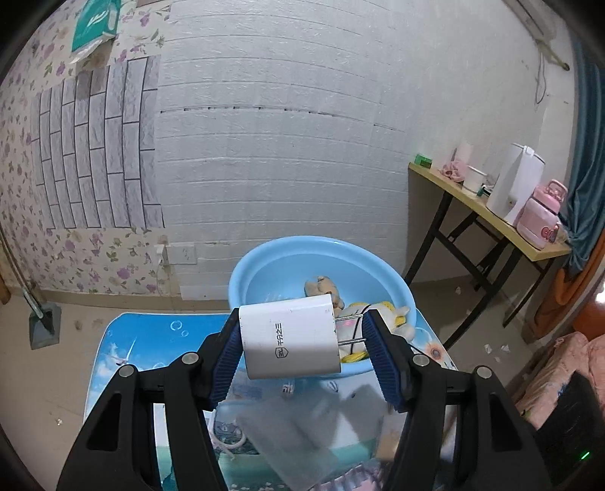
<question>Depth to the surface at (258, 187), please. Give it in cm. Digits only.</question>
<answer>72</answer>
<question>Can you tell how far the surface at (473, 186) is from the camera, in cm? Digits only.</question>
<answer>54</answer>
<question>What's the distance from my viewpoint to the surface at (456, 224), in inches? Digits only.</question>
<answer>39</answer>
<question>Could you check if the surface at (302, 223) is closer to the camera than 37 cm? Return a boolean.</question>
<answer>False</answer>
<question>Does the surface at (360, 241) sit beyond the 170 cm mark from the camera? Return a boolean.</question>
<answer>False</answer>
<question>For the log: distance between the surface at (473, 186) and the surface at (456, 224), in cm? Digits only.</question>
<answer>54</answer>
